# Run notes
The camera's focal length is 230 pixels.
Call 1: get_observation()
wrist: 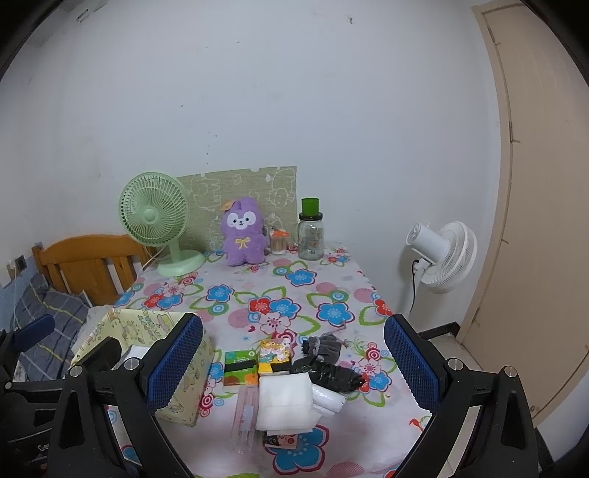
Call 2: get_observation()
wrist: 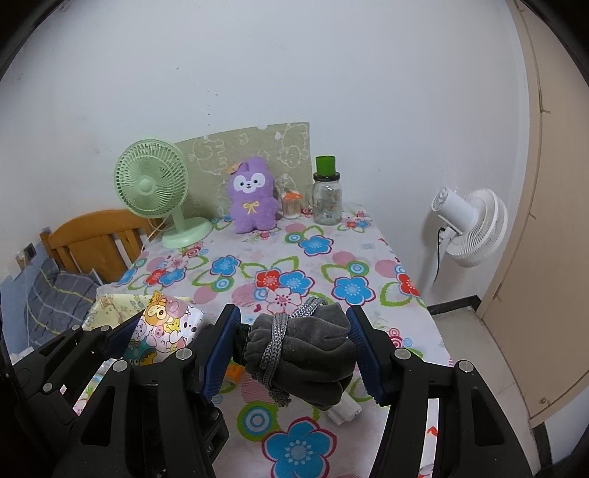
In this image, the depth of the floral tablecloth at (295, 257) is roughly 522 mm.
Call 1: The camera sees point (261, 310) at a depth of 496 mm.
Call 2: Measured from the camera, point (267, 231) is 640 mm away.
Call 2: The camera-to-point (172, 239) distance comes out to 626 mm.
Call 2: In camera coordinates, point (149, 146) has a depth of 423 mm.
